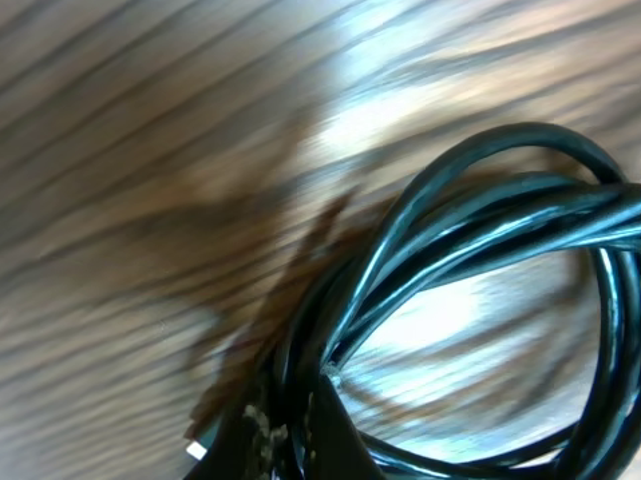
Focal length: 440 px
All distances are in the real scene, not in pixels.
The segment joining the spot at pixel (494, 165) and the spot at pixel (483, 166) has a length of 0.3 centimetres.
The segment joining the spot at pixel (75, 203) and the spot at pixel (236, 143) has a length of 3.6 centimetres.
The segment joining the spot at pixel (590, 349) and the spot at pixel (490, 314) has a length of 4.2 centimetres.
The range from the camera to the spot at pixel (75, 203) is 8.9 centimetres.
The scene depth at the spot at pixel (236, 143) is 9.1 centimetres.
